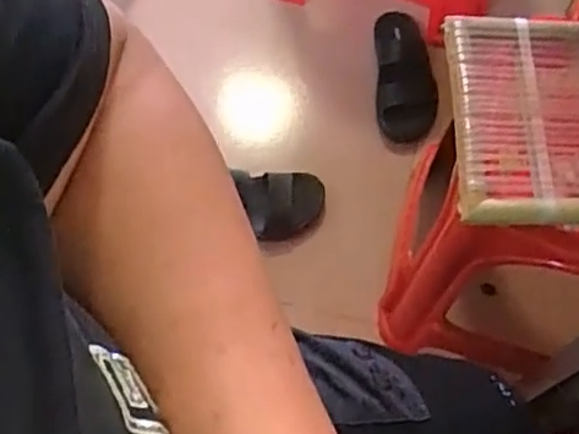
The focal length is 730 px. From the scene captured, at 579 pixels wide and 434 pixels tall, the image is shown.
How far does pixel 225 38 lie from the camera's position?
125.9cm

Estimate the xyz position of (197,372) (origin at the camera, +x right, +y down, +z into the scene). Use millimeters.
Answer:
(-30, 51, 246)

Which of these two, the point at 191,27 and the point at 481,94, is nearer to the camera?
the point at 481,94

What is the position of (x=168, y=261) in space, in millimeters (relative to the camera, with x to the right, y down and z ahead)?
(-43, 16, 268)

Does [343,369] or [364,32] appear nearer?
[343,369]

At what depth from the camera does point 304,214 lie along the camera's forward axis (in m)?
1.05

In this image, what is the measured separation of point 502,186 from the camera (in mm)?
671

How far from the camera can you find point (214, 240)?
0.897ft

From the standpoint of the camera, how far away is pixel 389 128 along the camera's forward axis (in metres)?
1.18

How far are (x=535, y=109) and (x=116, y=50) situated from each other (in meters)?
0.49

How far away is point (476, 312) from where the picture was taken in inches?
43.85

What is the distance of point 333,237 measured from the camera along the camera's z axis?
1202 mm

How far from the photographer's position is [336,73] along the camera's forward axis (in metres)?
1.23

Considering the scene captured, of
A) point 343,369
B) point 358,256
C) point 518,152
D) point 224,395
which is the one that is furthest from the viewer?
point 358,256

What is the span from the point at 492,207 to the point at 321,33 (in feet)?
2.33

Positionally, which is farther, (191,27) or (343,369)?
(191,27)

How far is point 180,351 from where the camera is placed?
0.825 ft

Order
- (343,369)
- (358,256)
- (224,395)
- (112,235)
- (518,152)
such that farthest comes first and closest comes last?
1. (358,256)
2. (518,152)
3. (343,369)
4. (112,235)
5. (224,395)

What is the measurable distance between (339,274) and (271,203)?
0.22m

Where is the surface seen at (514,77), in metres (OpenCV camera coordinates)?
(0.223, -0.138, 0.703)

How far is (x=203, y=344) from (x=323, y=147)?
3.236 feet

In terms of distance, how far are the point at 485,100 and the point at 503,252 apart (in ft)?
0.55

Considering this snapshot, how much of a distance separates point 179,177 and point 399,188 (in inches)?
36.26
